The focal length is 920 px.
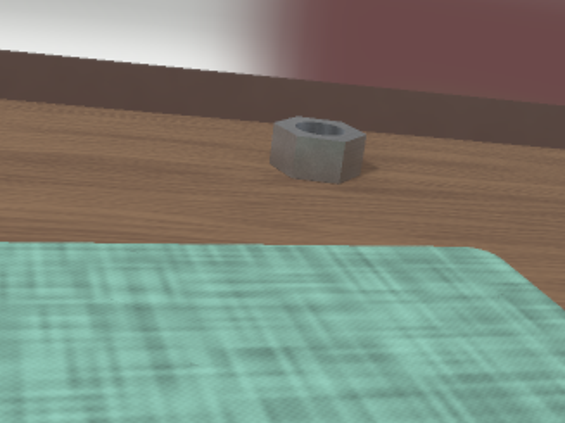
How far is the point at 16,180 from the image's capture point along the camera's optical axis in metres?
0.379

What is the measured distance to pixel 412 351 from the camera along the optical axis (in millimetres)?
275

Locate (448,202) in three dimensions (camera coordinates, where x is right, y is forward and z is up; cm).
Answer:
(7.6, 42.4, 0.4)

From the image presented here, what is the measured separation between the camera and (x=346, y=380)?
0.253 meters

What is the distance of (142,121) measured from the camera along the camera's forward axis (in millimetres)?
492

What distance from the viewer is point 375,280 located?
325 mm

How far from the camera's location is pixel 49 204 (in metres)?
0.357

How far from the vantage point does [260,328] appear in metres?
0.277

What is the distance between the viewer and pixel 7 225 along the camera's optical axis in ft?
1.090

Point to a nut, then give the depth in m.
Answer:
(317, 151), 0.424 m
